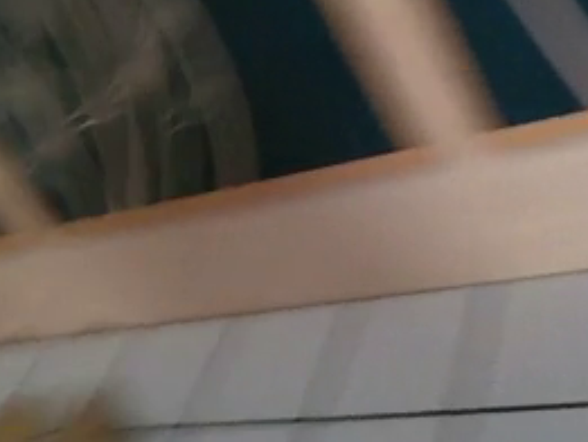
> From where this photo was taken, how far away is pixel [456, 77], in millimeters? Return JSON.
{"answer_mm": 463}
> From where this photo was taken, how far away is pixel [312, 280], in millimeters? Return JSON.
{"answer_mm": 615}
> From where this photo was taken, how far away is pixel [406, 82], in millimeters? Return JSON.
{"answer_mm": 476}
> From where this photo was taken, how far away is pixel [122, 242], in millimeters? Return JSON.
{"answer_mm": 657}
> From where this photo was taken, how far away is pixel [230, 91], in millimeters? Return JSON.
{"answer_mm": 524}
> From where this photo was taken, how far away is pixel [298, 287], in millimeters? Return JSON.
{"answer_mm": 625}
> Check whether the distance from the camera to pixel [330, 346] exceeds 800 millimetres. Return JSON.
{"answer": false}
